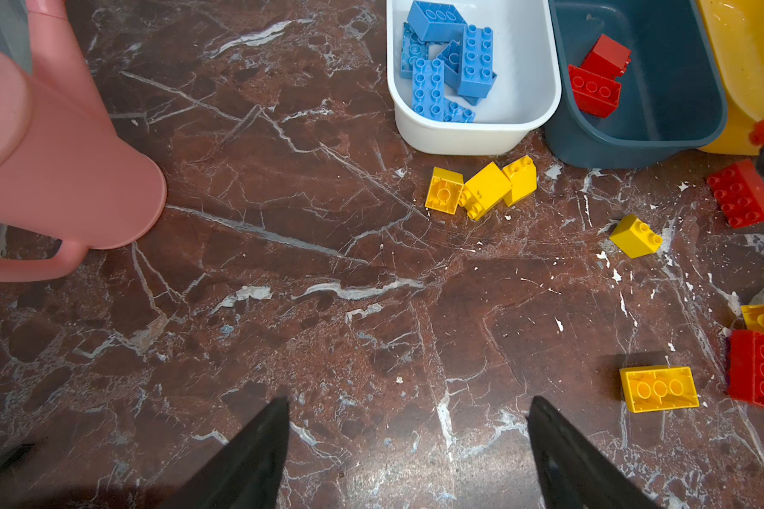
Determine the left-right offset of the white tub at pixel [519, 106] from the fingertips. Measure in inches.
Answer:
About 5 inches right.
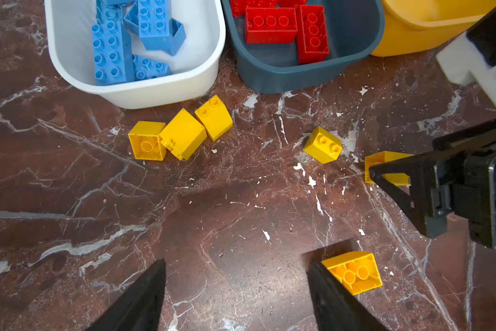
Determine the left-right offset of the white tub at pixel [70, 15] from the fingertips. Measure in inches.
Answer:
About 7 inches left.
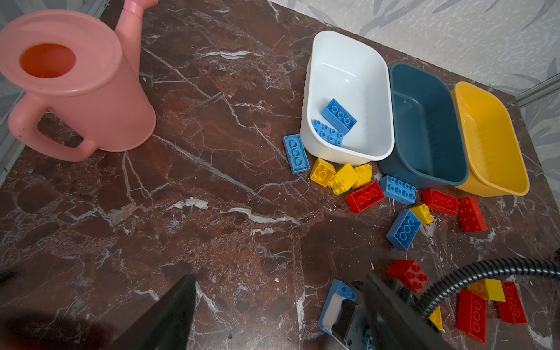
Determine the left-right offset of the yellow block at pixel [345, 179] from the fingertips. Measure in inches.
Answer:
About 4 inches right.
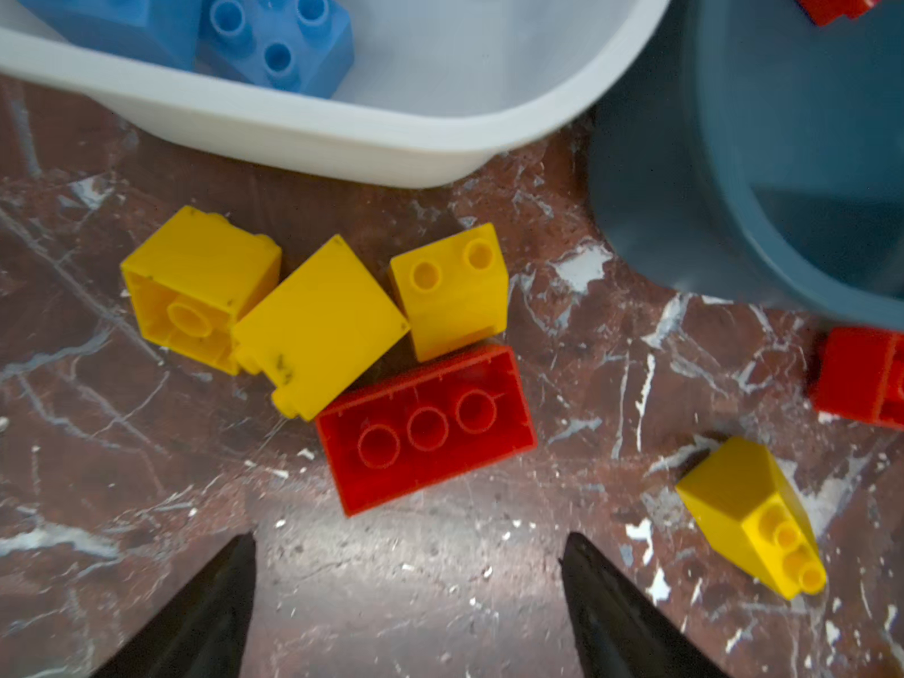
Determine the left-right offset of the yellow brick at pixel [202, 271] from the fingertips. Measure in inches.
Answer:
About 2 inches left.
